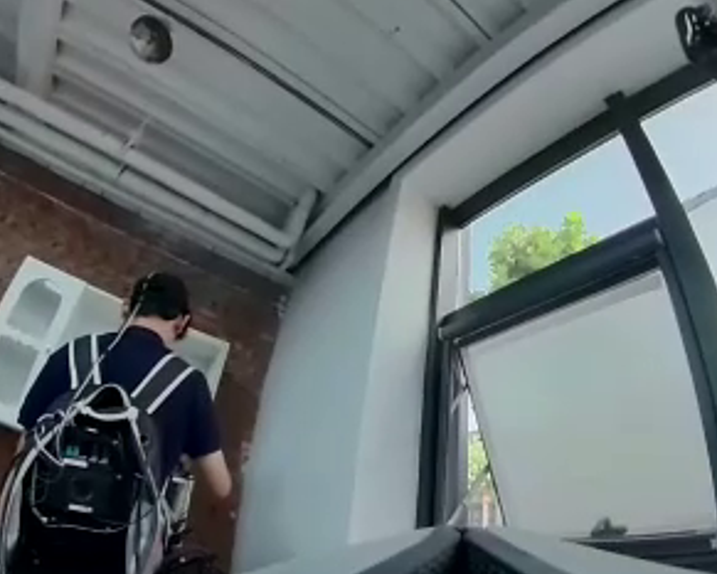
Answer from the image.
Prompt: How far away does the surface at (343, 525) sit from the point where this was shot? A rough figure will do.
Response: approximately 0.9 m

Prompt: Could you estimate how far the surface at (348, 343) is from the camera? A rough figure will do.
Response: approximately 1.4 m

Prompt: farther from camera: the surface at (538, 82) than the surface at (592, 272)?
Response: yes

